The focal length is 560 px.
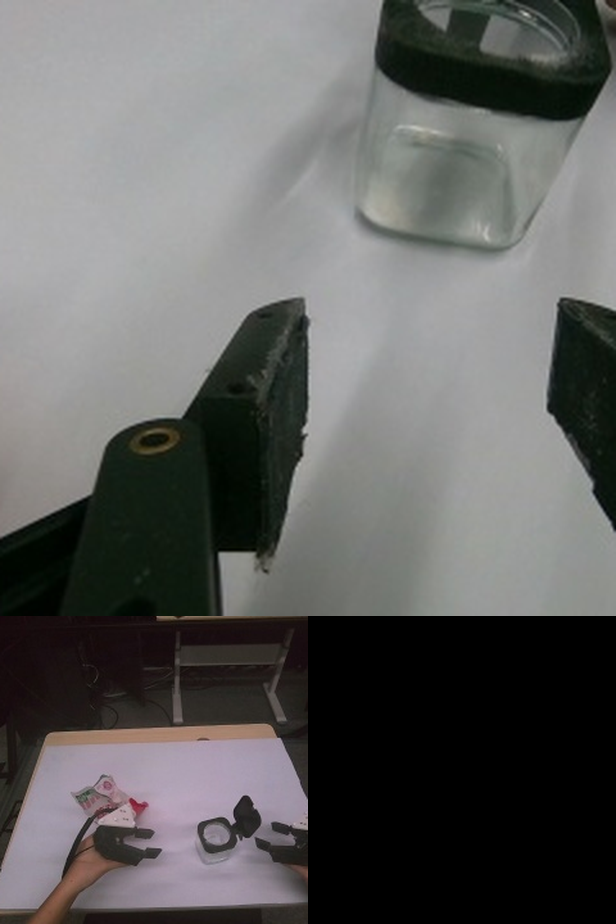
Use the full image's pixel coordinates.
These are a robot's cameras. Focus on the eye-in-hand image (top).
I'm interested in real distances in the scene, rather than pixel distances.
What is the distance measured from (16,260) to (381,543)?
0.508ft

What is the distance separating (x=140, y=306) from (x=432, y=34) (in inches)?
5.06

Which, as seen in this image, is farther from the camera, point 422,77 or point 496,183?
point 496,183

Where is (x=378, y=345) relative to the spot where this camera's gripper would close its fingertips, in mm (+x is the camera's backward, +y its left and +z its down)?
(-83, 0, 7)

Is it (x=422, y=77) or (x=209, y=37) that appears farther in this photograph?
(x=209, y=37)

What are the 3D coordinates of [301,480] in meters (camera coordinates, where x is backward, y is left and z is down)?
(-0.165, 0.001, 0.051)

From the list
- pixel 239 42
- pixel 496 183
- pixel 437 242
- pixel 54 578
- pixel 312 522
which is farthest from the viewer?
pixel 239 42

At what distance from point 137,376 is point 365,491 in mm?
80

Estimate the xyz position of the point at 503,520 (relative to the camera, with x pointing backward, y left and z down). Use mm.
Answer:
(-159, -59, 63)

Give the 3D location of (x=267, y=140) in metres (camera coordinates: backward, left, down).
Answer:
(-0.253, 0.017, -0.075)

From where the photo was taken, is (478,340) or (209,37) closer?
(478,340)

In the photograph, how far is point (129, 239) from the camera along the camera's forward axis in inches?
8.45

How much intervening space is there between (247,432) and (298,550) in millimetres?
94

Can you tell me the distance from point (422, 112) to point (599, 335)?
0.371 ft

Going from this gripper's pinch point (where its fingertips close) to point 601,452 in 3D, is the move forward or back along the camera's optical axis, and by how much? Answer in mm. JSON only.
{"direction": "back", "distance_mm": 29}

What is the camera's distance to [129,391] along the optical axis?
0.587 feet

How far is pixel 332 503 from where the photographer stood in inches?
6.33

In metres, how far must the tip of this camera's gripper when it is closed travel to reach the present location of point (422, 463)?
0.072

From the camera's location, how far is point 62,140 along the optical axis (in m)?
0.244

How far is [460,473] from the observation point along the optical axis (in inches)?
6.58

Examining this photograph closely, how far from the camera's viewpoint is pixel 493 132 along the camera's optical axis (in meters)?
0.173

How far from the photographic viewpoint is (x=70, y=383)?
180 millimetres

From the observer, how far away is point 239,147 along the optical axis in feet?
0.816

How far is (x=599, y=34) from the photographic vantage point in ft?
0.559

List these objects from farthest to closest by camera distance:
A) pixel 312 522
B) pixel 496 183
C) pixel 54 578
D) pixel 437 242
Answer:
1. pixel 437 242
2. pixel 496 183
3. pixel 312 522
4. pixel 54 578

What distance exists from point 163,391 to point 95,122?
0.450ft

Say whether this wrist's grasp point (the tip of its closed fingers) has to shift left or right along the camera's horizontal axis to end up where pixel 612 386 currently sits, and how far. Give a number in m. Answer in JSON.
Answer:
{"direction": "right", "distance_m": 0.021}
